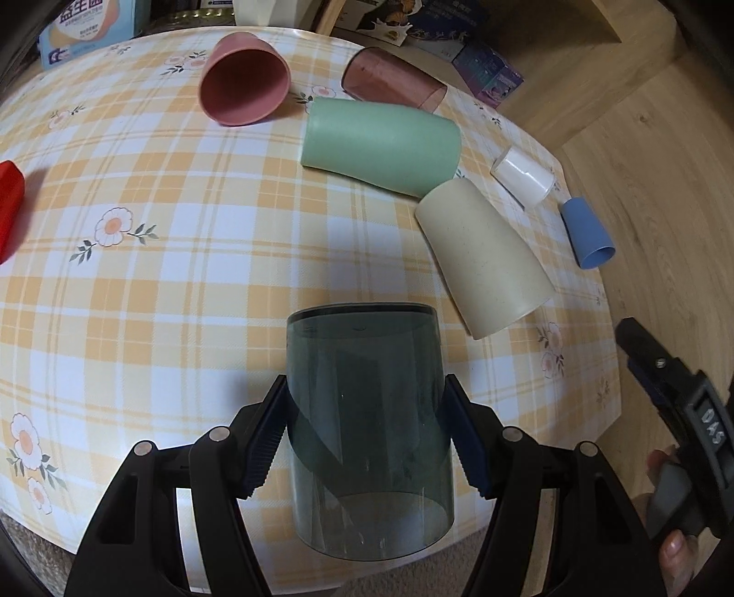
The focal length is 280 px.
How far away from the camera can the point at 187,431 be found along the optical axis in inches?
4.65

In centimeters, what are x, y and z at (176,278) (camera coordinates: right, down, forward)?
(-11.0, -1.6, 13.8)

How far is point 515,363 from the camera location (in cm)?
22.6

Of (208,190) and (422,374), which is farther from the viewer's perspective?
(208,190)

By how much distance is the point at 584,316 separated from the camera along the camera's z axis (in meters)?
0.322

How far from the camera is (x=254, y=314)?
0.499ft

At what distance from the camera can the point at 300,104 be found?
216 millimetres

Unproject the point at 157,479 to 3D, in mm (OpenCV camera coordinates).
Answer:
(-59, 50, 52)

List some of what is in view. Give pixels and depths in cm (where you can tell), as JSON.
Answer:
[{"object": "checked table", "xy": [161, 299], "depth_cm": 13.1}, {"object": "smoky grey see-through cup", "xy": [367, 423]}]

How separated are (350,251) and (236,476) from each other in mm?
154

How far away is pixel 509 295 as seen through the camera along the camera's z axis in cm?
15.9

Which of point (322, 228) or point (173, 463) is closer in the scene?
point (173, 463)

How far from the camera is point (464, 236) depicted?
17.5cm

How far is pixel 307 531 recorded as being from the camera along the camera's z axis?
0.079 meters

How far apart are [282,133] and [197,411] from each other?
0.214 metres

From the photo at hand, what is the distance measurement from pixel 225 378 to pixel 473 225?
6.99 inches

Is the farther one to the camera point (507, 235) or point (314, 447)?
point (507, 235)

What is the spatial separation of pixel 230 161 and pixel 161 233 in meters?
0.074
